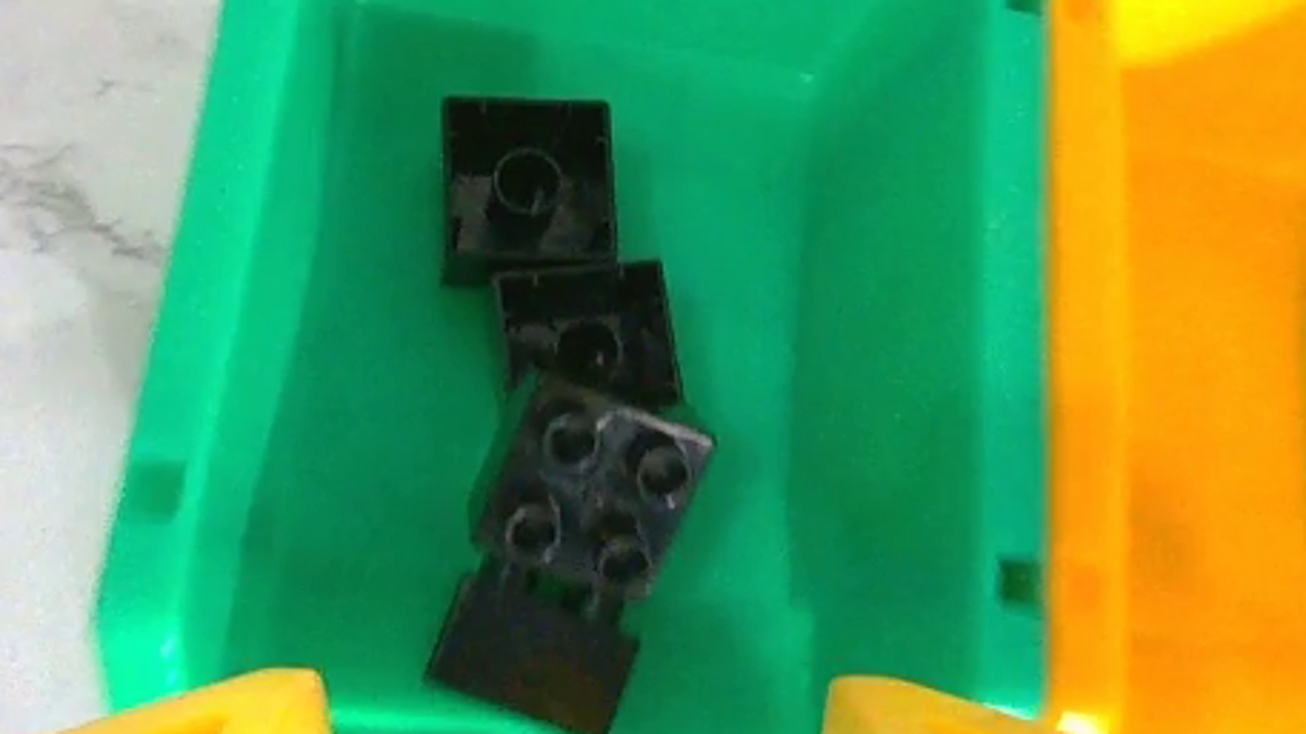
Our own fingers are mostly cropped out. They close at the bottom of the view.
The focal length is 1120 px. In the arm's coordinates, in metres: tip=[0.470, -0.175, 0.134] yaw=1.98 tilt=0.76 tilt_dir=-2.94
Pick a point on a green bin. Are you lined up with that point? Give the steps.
Green bin: at (241, 278)
Going straight down, the gripper lands at: (472, 689)
Error right in the image ≈ -0.036 m
Error up in the image ≈ 0.052 m
Image right, in the arm's axes = (cos(yaw), sin(yaw)) = (cos(1.98), sin(1.98)) = (-0.398, 0.917)
Image up, in the arm's axes = (-sin(yaw), cos(yaw)) = (-0.917, -0.398)
Move = error right × image right + error up × image up = -0.036 × (-0.398, 0.917) + 0.052 × (-0.917, -0.398) = (-0.033, -0.054) m
New position = tip + move = (0.470, -0.175) + (-0.033, -0.054) = (0.437, -0.229) m
Distance to move = √((-0.033)² + (-0.054)²) = 0.063 m
Lined up (within 0.02 m)? 0.063 ≥ 0.02, so no
